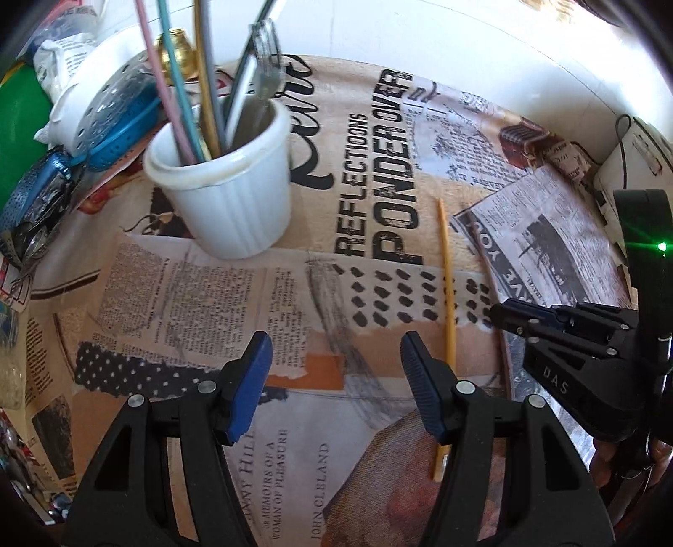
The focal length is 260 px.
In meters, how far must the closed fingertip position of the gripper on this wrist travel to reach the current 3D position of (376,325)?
0.048

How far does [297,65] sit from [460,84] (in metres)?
0.229

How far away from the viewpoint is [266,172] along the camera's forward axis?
128mm

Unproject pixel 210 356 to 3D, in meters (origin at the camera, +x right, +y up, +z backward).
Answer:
(-0.084, -0.057, -0.151)

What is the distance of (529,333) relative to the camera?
123 millimetres

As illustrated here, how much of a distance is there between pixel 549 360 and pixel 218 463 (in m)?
0.137

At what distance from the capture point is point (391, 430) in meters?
0.139

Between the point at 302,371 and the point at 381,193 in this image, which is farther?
the point at 381,193

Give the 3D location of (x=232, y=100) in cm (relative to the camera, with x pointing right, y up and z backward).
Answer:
(-7.0, 11.3, -13.4)

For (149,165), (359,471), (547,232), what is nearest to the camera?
(149,165)

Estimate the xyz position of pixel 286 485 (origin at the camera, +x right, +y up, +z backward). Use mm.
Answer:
(-32, -134, -118)

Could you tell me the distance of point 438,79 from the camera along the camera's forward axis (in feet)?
0.885

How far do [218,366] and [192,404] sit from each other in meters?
0.092

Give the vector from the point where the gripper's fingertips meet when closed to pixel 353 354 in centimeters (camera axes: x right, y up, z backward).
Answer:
(1.1, -1.9, -3.0)

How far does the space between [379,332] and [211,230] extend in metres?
0.127

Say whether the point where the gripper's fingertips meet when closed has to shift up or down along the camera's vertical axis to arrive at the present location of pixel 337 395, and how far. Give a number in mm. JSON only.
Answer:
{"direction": "down", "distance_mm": 43}

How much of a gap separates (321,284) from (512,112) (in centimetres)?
37.6

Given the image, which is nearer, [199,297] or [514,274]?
[199,297]

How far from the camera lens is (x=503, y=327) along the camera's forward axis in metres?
0.156

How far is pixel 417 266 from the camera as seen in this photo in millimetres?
192

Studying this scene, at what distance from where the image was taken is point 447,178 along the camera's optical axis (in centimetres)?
24.3

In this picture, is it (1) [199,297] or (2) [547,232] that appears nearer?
(1) [199,297]

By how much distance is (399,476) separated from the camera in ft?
0.407

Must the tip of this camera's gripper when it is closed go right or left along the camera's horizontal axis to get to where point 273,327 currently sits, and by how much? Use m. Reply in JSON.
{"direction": "left", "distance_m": 0.042}

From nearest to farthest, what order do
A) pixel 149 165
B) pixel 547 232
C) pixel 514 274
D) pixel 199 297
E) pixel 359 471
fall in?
1. pixel 149 165
2. pixel 359 471
3. pixel 199 297
4. pixel 514 274
5. pixel 547 232

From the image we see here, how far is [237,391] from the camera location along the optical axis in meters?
0.074

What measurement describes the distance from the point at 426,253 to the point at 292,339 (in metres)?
0.122
